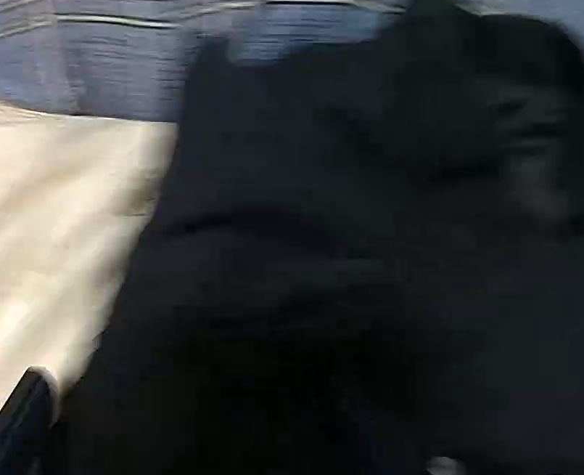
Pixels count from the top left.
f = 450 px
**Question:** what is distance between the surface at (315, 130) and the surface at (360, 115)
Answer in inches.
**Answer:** 0.8 inches

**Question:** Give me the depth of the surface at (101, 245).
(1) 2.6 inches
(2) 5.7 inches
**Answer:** 2

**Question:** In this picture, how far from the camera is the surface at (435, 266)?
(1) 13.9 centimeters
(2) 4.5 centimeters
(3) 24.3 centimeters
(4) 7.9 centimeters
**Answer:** 1

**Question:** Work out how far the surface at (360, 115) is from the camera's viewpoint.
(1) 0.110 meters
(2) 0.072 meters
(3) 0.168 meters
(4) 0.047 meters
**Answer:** 3

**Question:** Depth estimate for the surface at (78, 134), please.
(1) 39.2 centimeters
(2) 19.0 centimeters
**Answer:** 2

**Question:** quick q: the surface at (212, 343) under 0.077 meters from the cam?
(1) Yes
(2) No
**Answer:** 2

